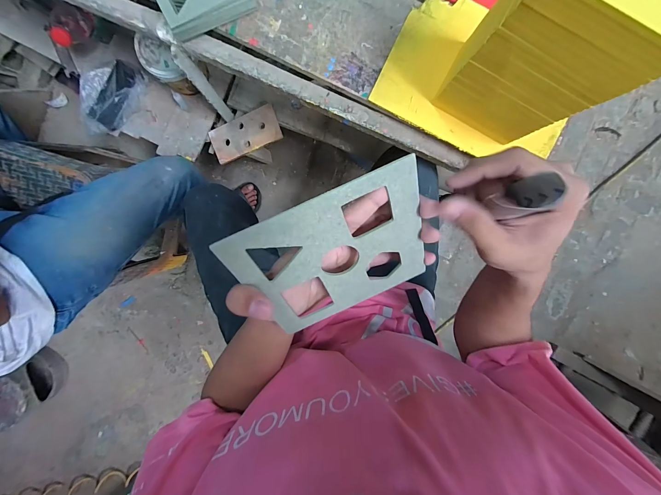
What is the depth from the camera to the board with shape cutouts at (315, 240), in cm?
21.4
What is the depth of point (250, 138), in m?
0.756
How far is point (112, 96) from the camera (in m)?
0.707
